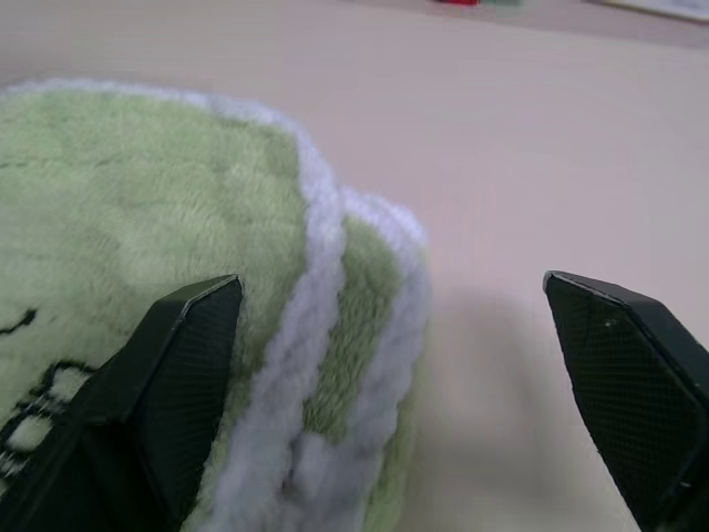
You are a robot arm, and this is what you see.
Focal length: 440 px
Camera-to-point at (54, 231) range (centimeters)? Return JSON.
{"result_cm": 10.7}
Point to the towel. Return JSON.
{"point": [132, 200]}
